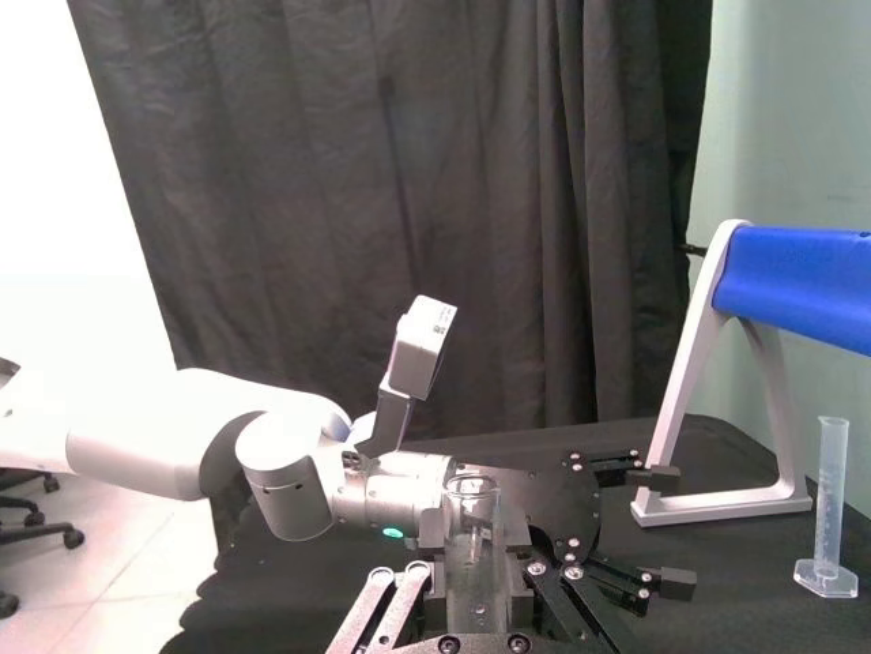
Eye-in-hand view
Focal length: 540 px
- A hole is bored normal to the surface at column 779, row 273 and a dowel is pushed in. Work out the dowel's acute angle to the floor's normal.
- 76 deg
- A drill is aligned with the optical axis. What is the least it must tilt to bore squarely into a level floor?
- 77 deg
